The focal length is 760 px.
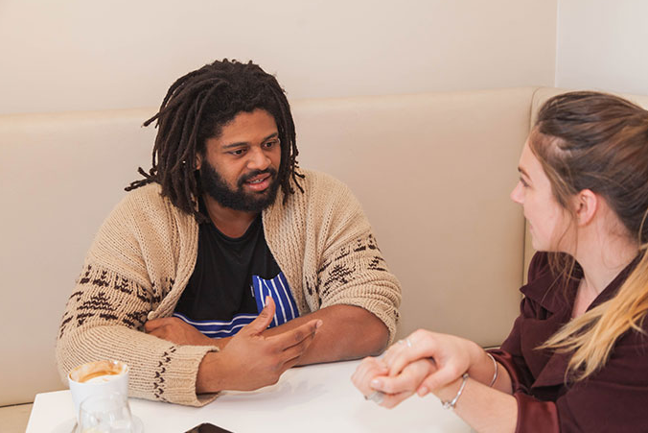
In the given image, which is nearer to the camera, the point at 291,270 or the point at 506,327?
the point at 291,270

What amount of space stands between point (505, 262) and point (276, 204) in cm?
72

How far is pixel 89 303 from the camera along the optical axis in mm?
1354

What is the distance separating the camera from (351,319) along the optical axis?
1380 mm

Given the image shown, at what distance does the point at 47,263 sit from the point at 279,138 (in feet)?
2.00

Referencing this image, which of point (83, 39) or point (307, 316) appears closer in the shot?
point (307, 316)

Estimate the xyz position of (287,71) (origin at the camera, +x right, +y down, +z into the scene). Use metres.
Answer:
(-0.09, -0.37, 1.96)

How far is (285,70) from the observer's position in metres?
1.96

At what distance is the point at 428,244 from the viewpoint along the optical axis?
193cm

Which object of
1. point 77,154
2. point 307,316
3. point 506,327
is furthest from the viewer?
point 506,327

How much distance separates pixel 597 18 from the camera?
194cm

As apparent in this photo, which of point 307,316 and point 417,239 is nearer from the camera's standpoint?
point 307,316

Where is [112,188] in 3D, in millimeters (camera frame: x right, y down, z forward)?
(-480, -63, 1735)

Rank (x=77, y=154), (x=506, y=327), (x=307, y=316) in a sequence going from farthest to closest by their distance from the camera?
(x=506, y=327) > (x=77, y=154) > (x=307, y=316)

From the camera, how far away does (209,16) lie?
1.88 meters

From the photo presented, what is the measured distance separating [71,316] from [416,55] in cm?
116

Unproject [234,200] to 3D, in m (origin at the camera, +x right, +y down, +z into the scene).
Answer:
(-0.18, -0.03, 1.51)

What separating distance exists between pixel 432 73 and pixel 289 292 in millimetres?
820

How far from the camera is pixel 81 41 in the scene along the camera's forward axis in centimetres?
182

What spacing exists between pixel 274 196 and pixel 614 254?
2.35 ft

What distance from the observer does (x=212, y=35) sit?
1890 millimetres

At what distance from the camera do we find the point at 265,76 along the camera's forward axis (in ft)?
5.15

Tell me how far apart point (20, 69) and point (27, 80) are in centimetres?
3
